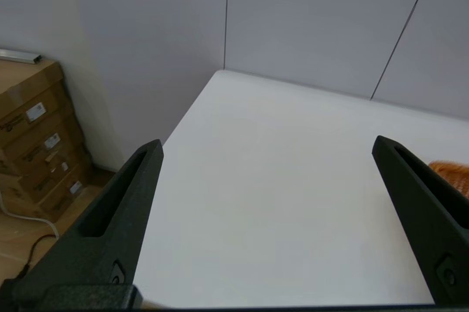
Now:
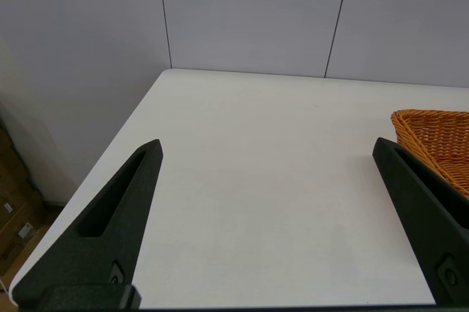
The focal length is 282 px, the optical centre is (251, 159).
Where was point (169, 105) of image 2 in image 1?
[218, 111]
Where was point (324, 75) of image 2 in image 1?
[371, 96]
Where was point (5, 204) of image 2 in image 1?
[63, 163]
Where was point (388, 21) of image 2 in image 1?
[449, 53]
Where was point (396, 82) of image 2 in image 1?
[446, 113]
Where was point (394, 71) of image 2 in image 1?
[445, 102]
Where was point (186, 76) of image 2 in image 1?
[236, 80]
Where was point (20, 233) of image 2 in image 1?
[71, 189]
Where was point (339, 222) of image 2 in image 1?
[356, 259]
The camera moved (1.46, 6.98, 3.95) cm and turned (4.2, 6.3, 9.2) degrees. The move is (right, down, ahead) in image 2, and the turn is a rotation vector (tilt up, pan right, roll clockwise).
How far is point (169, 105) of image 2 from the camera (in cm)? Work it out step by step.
Match in image 1: (218, 111)
Lens distortion: small
With the camera's turn undone = (218, 111) rotated by (-4.2, -6.3, -9.2) degrees = (181, 140)
Shift in y = 140 - 105 = 35 px
Pixels from centre = 140 - 159 = -19 px
Depth = (focal length * move down - pixels from centre * move ahead) / shift = (282 * 6.98 - (-19) * 3.95) / 35 = (1968.36 - (-75.05)) / 35 = 2043.41 / 35 = 58.4 cm
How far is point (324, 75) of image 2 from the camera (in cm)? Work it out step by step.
Match in image 1: (371, 96)
Lens distortion: small
With the camera's turn undone = (371, 96) rotated by (-4.2, -6.3, -9.2) degrees = (325, 104)
Shift in y = 104 - 75 = 29 px
Pixels from centre = 104 - 159 = -55 px
Depth = (focal length * move down - pixels from centre * move ahead) / shift = (282 * 6.98 - (-55) * 3.95) / 29 = (1968.36 - (-217.25)) / 29 = 2185.61 / 29 = 75.4 cm
